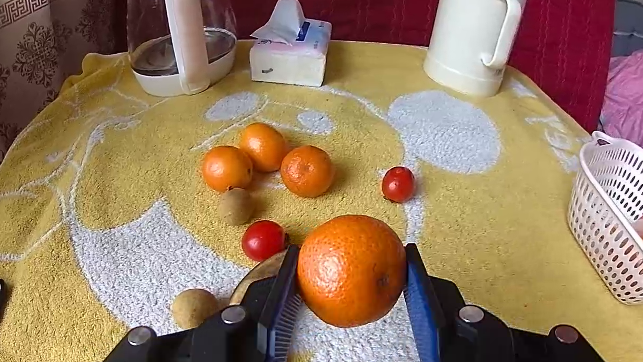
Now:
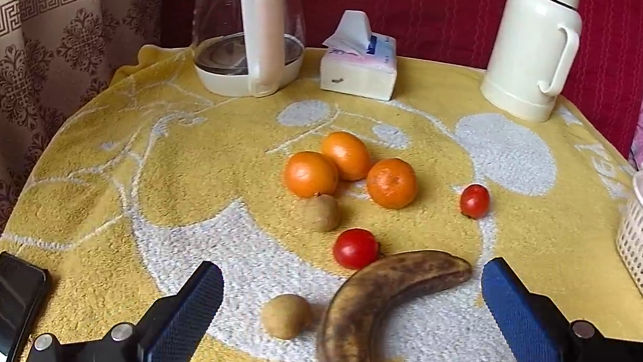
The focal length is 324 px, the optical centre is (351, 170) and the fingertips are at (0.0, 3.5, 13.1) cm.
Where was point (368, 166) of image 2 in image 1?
[282, 156]
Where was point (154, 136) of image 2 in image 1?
[91, 143]
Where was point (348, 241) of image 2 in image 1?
[254, 233]
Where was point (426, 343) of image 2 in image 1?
[337, 336]
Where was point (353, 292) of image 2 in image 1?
[251, 285]
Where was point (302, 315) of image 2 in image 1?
[206, 309]
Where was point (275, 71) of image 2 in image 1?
[199, 69]
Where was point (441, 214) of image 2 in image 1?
[363, 199]
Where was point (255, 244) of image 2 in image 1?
[174, 241]
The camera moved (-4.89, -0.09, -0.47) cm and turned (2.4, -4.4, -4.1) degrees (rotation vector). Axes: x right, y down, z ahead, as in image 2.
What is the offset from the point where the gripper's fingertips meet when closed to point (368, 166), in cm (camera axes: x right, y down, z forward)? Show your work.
Same point in image 1: (282, 156)
Lens distortion: small
Without the rotation = (282, 156) rotated by (-2.4, 4.4, 4.1) degrees = (308, 166)
Parallax in x = 308 - 368 = -60 px
Pixels from centre = 308 - 351 = -43 px
Depth = (focal length * move right - pixels from centre * move ahead) / parallax = (324 * (-4.89) - (-43) * (-0.47)) / (-60) = (-1584.36 - 20.21) / (-60) = -1604.57 / (-60) = 26.7 cm
Right of the camera = (x - centre x) * depth / focal length = (368 - 351) * 26.7 / 324 = 1.4 cm
Down from the camera = (y - centre y) * depth / focal length = (166 - 170) * 26.7 / 324 = -0.3 cm
From the fingertips = (right, down, depth) - fingertips = (1.4, -0.3, 26.7) - (0.0, 3.5, 13.1) = (1.4, -3.8, 13.6) cm
Would closing now pinch that exact spot? no
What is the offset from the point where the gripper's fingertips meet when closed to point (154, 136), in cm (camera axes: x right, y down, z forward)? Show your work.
Same point in image 1: (91, 143)
Lens distortion: too large to triangulate
Estimated depth ≈ 27.8 cm
Right of the camera ≈ -19.6 cm
Down from the camera ≈ -3.4 cm
From the fingertips = (right, down, depth) - fingertips = (-19.6, -3.4, 27.8) - (0.0, 3.5, 13.1) = (-19.6, -6.9, 14.7) cm
Would closing now pinch that exact spot? no
